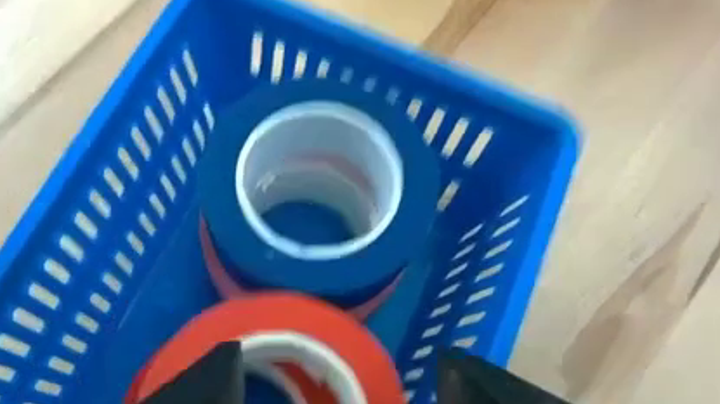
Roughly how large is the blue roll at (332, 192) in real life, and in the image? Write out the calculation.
Actual span ≈ 7.1 cm
Endpoints: (200, 167), (437, 213)
Span in pixels = sqrt((437 - 200)^2 + (213 - 167)^2) = 241 px
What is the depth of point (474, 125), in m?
0.171
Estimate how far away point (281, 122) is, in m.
0.171
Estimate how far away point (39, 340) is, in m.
0.169
